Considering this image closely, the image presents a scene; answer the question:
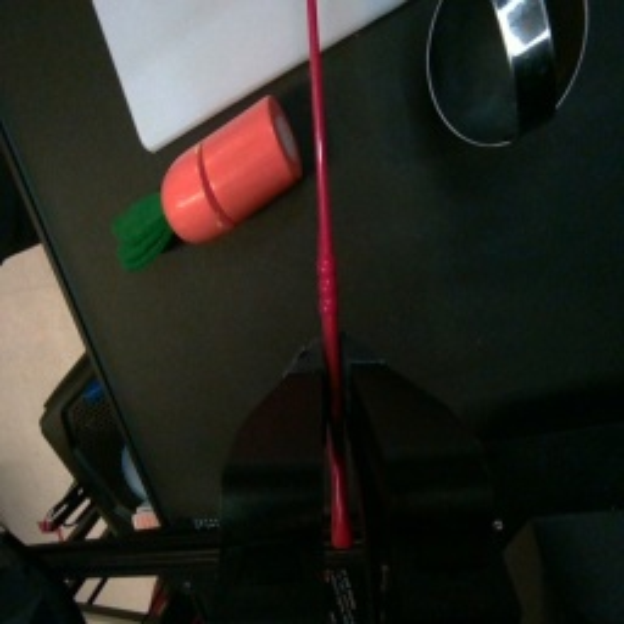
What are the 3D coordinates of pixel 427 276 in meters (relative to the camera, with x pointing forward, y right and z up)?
(0.203, 0.060, 0.014)

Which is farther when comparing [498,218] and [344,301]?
[344,301]

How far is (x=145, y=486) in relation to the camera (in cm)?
31.1

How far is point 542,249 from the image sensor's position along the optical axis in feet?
0.603

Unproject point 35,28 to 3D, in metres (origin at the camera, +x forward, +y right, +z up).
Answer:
(0.224, -0.165, 0.126)

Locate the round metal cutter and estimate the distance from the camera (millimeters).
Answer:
[515,49], 109 millimeters

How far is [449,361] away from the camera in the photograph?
21.3cm

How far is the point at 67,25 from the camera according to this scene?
218mm

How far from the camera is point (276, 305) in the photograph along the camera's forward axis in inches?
9.16

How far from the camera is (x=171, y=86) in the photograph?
209 mm

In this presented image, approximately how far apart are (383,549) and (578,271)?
151 mm

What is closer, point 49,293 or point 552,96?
point 552,96

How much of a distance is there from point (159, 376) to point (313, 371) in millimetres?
200

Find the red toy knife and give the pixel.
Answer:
(325, 201)

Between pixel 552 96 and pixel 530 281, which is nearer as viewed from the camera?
pixel 552 96

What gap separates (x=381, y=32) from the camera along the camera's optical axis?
0.577ft

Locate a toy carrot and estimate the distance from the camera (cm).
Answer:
(225,166), 18.4 cm

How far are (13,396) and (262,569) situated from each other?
204.1cm

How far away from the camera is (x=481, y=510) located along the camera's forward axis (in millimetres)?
71

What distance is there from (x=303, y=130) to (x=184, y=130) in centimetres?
7.0
